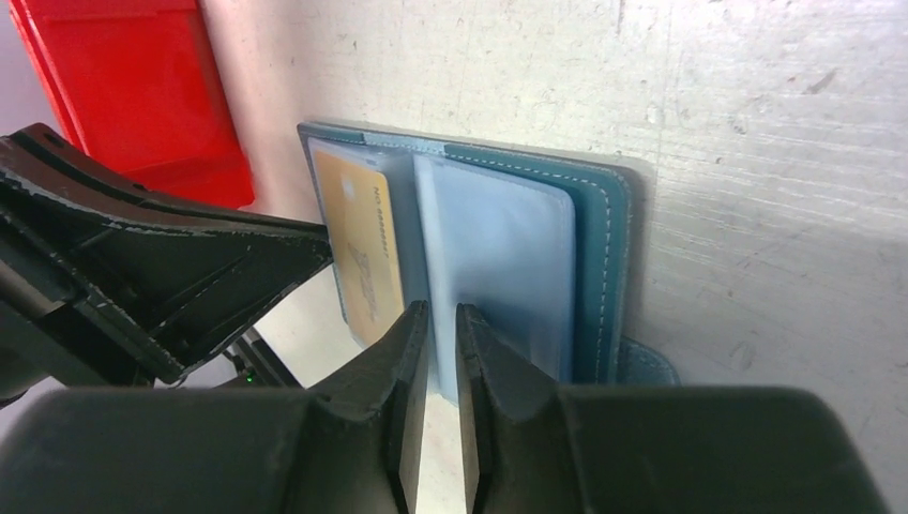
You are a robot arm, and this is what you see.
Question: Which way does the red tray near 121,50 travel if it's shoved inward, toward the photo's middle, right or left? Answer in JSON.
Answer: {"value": "right"}

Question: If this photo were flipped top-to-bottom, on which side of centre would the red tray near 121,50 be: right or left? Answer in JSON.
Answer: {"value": "left"}

